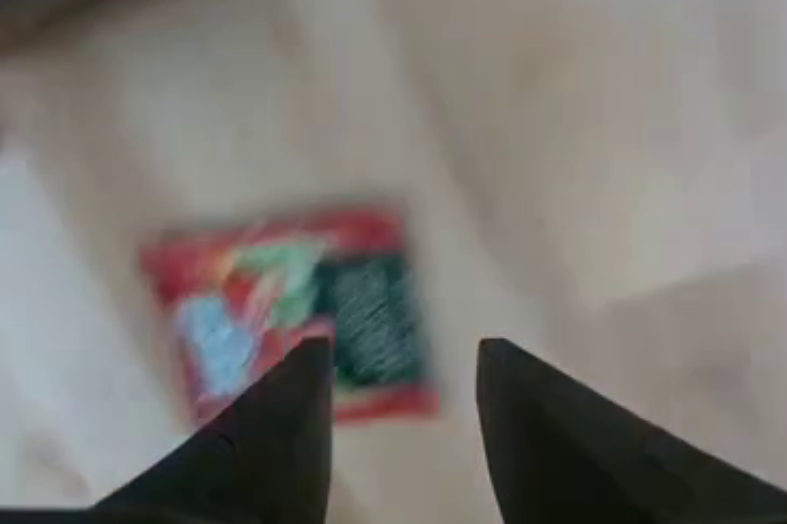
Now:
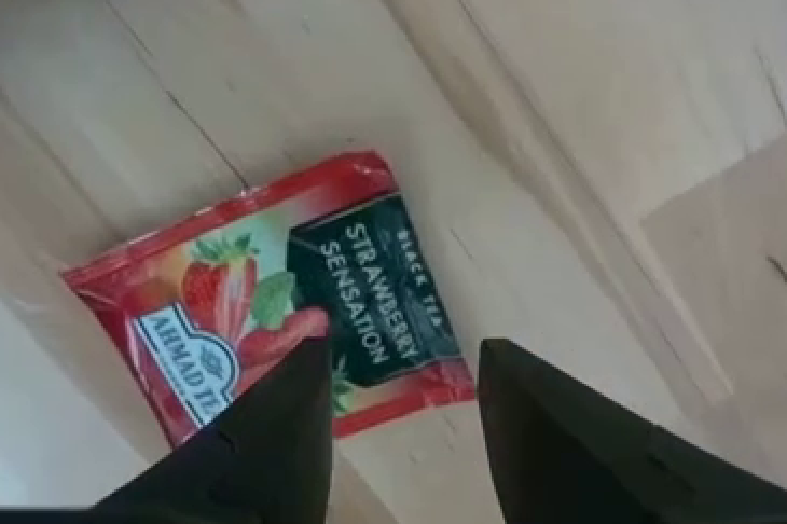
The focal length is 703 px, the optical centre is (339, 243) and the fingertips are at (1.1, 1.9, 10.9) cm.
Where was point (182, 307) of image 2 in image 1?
[221, 297]
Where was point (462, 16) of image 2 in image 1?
[475, 124]
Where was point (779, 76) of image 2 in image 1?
[728, 222]
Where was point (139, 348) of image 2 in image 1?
[182, 322]
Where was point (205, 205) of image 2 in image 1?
[256, 225]
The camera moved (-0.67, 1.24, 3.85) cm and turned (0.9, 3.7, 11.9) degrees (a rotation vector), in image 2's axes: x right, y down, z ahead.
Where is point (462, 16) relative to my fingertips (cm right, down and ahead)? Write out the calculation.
Same point in image 1: (475, 124)
Lens distortion: small
Corrected for the turn = (475, 124) rotated by (-0.9, -3.7, -11.9) degrees = (403, 116)
Shift in y = 116 - 16 = 100 px
Pixels from centre = 116 - 243 = -127 px
Depth = (focal length · move down - pixels from centre · move ahead) / shift = (703 · 1.24 - (-127) · 3.85) / 100 = (871.72 - (-488.95)) / 100 = 1360.67 / 100 = 13.6 cm
Right of the camera = (x - centre x) · depth / focal length = (462 - 339) · 13.6 / 703 = 2.4 cm
Down from the camera = (y - centre y) · depth / focal length = (16 - 243) · 13.6 / 703 = -4.4 cm
Offset = (right, down, depth) - fingertips = (2.4, -4.4, 13.6) - (1.1, 1.9, 10.9) = (1.3, -6.3, 2.7) cm
Between the fingers? no
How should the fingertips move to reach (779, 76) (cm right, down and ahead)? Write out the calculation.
Same point in image 1: (728, 222)
Lens distortion: small
Corrected for the turn = (728, 222) rotated by (-0.9, -3.7, -11.9) degrees = (660, 161)
Shift in x = 660 - 779 = -119 px
Pixels from centre = 660 - 339 = 321 px
Depth = (focal length · move right - pixels from centre · move ahead) / shift = (703 · (-0.67) - 321 · 3.85) / (-119) = (-471.01 - 1235.85) / (-119) = -1706.86 / (-119) = 14.3 cm
Right of the camera = (x - centre x) · depth / focal length = (779 - 339) · 14.3 / 703 = 9.0 cm
Down from the camera = (y - centre y) · depth / focal length = (76 - 243) · 14.3 / 703 = -3.4 cm
Offset = (right, down, depth) - fingertips = (9.0, -3.4, 14.3) - (1.1, 1.9, 10.9) = (7.9, -5.3, 3.4) cm
Between the fingers? no
